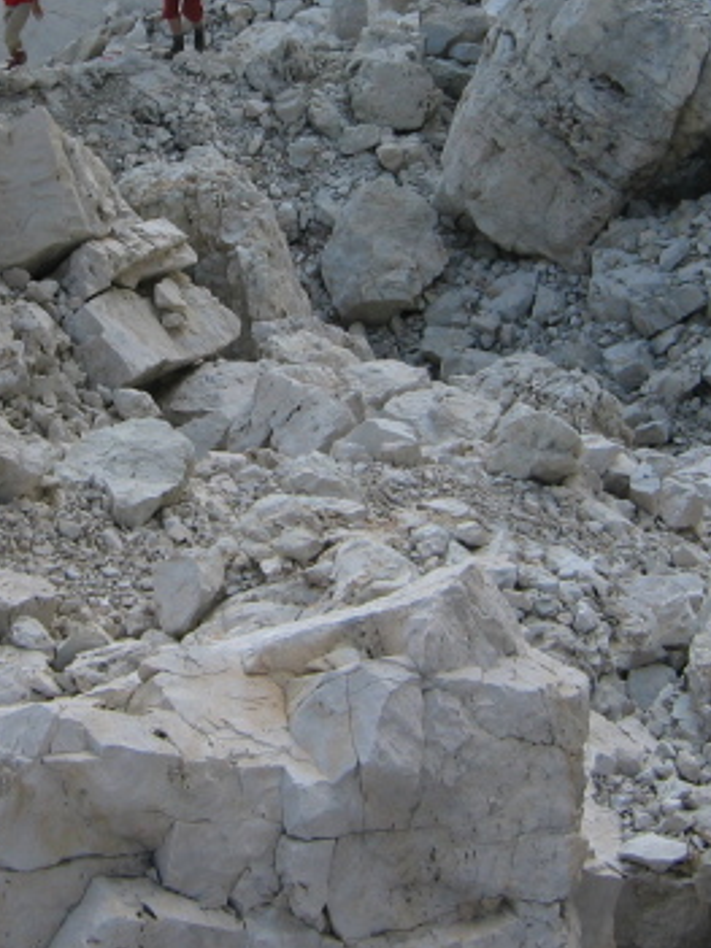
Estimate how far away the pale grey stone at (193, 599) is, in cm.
534.8
